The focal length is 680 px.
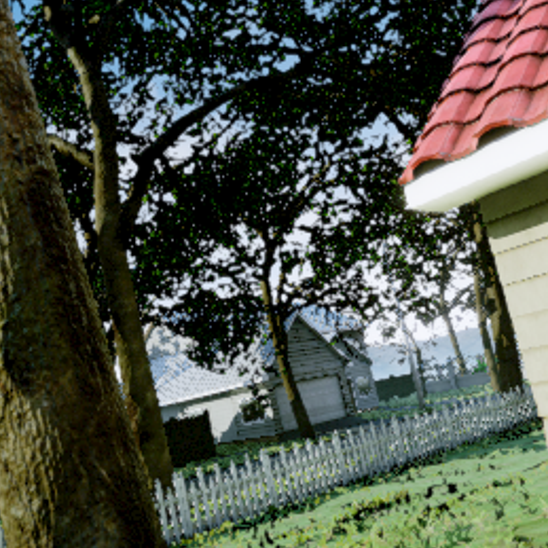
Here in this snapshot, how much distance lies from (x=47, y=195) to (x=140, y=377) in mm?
9339

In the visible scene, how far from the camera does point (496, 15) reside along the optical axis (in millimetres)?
6385

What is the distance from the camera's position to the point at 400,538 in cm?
798

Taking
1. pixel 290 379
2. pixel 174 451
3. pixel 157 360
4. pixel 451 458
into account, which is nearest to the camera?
pixel 451 458

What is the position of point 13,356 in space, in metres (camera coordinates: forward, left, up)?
(5.01, 2.01, -0.64)

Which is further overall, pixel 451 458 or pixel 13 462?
pixel 451 458

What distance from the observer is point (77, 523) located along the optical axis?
4.72 metres

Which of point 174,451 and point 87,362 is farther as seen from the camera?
point 174,451

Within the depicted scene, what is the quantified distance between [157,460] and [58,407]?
9.69 meters

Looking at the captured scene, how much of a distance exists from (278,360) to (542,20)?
27503 mm

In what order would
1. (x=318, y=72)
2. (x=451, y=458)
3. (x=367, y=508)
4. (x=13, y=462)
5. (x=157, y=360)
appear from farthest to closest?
(x=157, y=360) → (x=318, y=72) → (x=451, y=458) → (x=367, y=508) → (x=13, y=462)

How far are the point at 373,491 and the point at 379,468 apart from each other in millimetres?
2750

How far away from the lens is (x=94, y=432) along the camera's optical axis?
4977mm

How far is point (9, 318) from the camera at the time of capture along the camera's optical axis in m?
5.09

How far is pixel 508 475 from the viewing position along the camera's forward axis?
10602 mm

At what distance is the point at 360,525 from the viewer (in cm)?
928

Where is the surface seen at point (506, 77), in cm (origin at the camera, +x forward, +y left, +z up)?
(510, -166, 142)

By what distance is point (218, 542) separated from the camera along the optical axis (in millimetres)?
10195

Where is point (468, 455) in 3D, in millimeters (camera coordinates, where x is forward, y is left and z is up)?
(14256, -3917, -3769)

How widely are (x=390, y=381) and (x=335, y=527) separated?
166ft

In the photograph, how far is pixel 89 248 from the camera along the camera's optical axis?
25.9 meters

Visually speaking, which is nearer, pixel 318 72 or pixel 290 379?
pixel 318 72

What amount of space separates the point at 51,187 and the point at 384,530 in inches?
229
